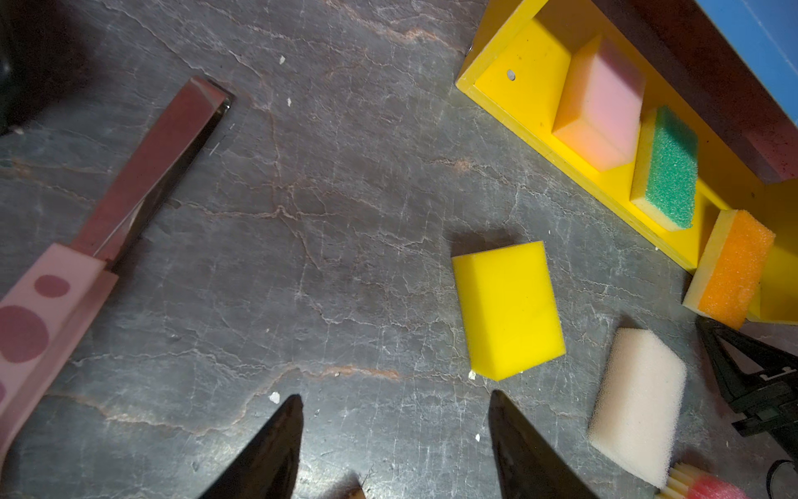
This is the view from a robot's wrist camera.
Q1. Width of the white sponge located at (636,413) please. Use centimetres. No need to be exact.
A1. 8 cm

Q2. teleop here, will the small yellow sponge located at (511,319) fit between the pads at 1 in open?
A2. no

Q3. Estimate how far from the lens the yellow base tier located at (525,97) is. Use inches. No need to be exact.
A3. 10 in

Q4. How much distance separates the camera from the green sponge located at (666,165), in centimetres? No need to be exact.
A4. 30 cm

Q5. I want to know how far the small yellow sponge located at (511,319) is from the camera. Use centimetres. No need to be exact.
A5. 21 cm

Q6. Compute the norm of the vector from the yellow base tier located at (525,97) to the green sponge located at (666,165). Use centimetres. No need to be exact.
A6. 18 cm

